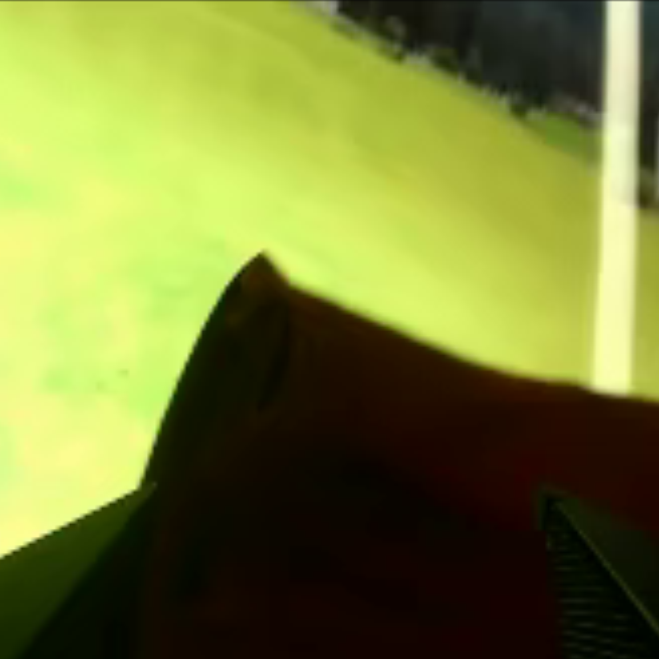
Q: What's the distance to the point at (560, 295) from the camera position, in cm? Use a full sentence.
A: From the lens, the point at (560, 295) is about 39.7 centimetres away.
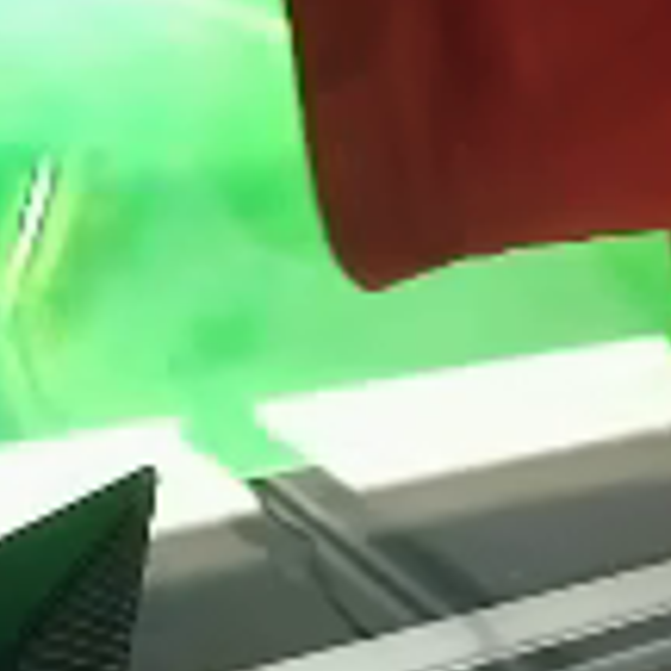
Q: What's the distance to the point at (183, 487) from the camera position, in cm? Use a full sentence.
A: From the lens, the point at (183, 487) is about 26.0 centimetres away.
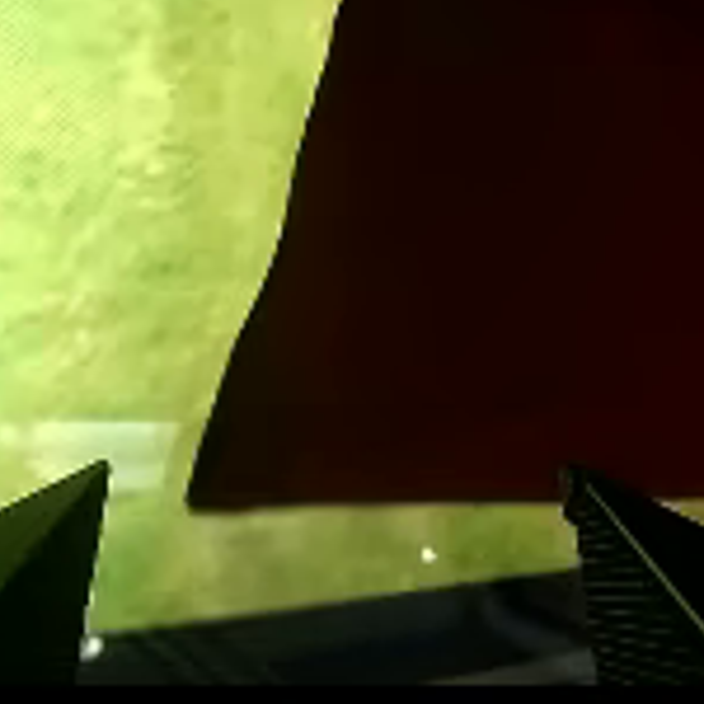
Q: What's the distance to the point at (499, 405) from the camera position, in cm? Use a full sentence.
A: From the lens, the point at (499, 405) is about 34.4 centimetres away.
